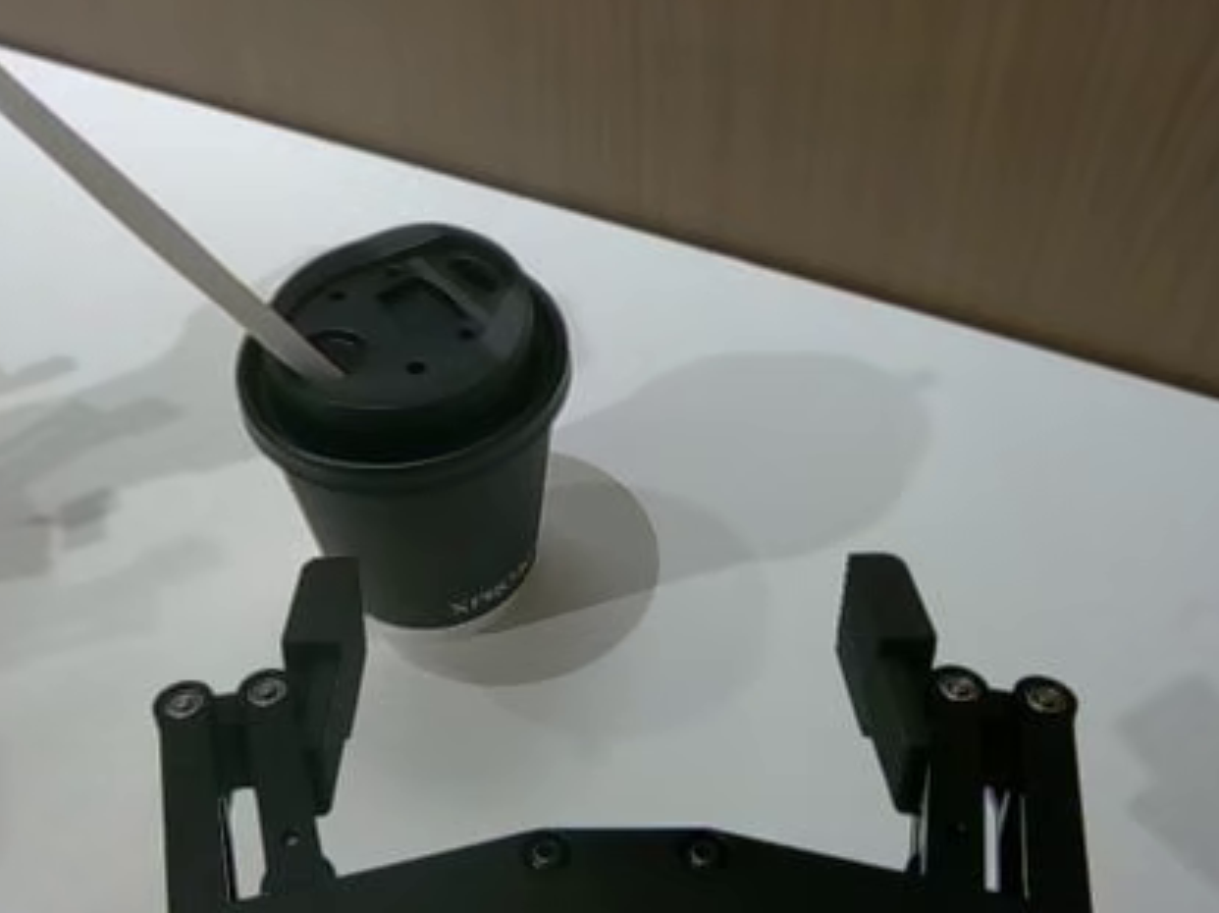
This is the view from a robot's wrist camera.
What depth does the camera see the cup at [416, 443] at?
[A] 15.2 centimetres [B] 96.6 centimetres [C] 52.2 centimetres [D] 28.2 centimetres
D
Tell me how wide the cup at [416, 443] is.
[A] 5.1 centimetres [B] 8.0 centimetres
B
